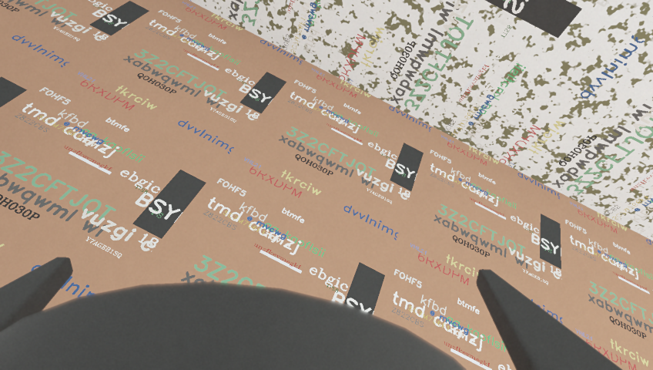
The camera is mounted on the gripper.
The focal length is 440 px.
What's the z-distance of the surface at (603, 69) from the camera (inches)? Estimated at 16.6 in.
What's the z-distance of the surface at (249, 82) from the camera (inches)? Estimated at 18.7 in.
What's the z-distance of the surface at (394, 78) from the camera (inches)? Estimated at 19.9 in.
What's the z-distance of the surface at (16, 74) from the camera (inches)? Estimated at 15.2 in.
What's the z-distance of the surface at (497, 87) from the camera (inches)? Estimated at 18.5 in.
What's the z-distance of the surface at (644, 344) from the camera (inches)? Estimated at 16.7 in.
